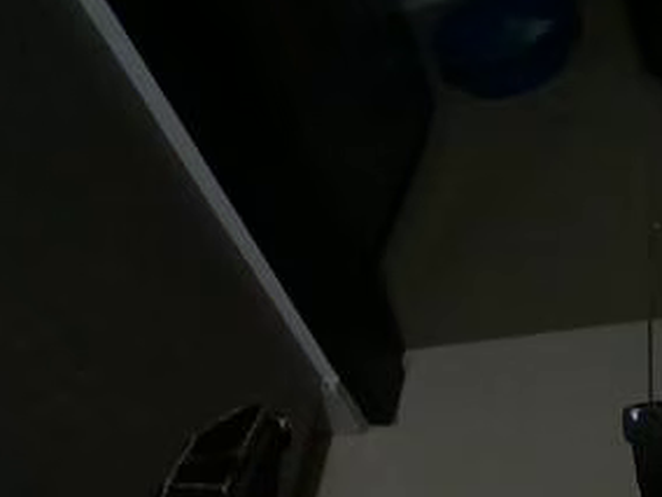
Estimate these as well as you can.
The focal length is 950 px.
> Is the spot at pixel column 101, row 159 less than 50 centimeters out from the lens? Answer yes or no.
No.
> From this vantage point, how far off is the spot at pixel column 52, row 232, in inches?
Depth: 30.0 inches.
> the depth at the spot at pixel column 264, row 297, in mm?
Approximately 1014 millimeters.
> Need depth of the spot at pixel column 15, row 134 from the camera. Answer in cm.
Around 74.3 centimeters.
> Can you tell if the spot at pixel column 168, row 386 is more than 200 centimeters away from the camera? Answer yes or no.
No.
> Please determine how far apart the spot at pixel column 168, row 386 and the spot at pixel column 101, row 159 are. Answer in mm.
Around 208 millimeters.
